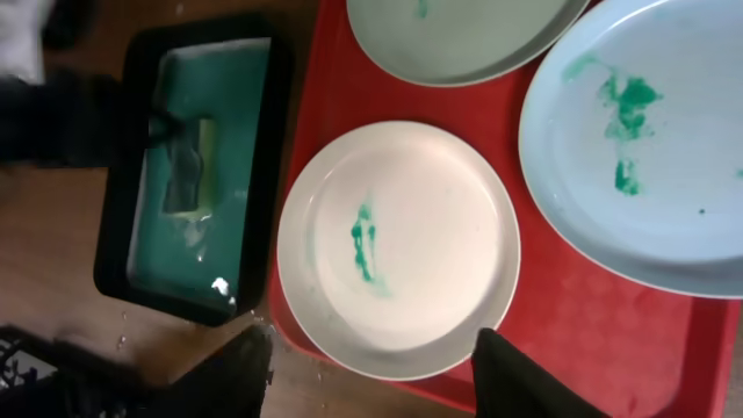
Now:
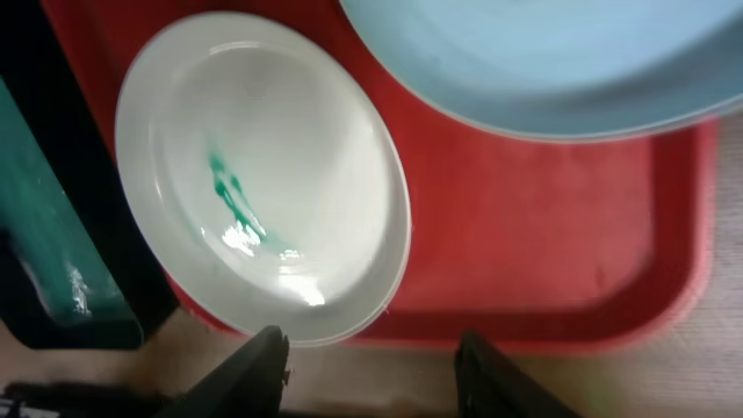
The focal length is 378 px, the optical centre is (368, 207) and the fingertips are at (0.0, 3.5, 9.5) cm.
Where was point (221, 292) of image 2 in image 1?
[309, 308]
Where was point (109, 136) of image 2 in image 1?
[294, 166]
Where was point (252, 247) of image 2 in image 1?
[354, 283]
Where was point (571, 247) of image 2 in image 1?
[616, 373]
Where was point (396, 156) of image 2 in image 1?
[515, 265]
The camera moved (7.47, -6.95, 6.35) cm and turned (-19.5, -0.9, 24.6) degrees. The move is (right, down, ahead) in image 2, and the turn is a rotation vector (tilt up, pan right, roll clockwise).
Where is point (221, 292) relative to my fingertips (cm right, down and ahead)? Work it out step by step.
Match in image 1: (309, 308)
Lens distortion: small
Corrected for the turn = (309, 308) rotated by (19.5, 0.9, -24.6) degrees = (336, 194)
Shift in x = 336 - 221 = 115 px
Pixels from centre = 336 - 368 = -32 px
Depth = (focal length * move right - pixels from centre * move ahead) / shift = (378 * 7.47 - (-32) * 6.35) / 115 = (2823.66 - (-203.2)) / 115 = 3026.86 / 115 = 26.3 cm
Right of the camera = (x - centre x) * depth / focal length = (221 - 368) * 26.3 / 378 = -10.2 cm
Down from the camera = (y - centre y) * depth / focal length = (292 - 207) * 26.3 / 378 = 5.9 cm
Offset = (right, down, depth) - fingertips = (-10.2, 5.9, 26.3) - (0.0, 3.5, 9.5) = (-10.2, 2.4, 16.8) cm
If I closed now, would that point be between the fingertips? no
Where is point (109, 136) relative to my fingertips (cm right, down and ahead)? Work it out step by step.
Match in image 1: (294, 166)
Lens distortion: small
Corrected for the turn = (294, 166) rotated by (19.5, 0.9, -24.6) degrees = (254, 68)
Shift in x = 254 - 109 = 145 px
Pixels from centre = 254 - 368 = -114 px
Depth = (focal length * move right - pixels from centre * move ahead) / shift = (378 * 7.47 - (-114) * 6.35) / 145 = (2823.66 - (-723.9)) / 145 = 3547.56 / 145 = 24.5 cm
Right of the camera ~ -17.0 cm
Down from the camera ~ -4.6 cm
Offset = (right, down, depth) - fingertips = (-17.0, -4.6, 24.5) - (0.0, 3.5, 9.5) = (-17.0, -8.1, 15.0) cm
If I closed now, would that point be between the fingertips? no
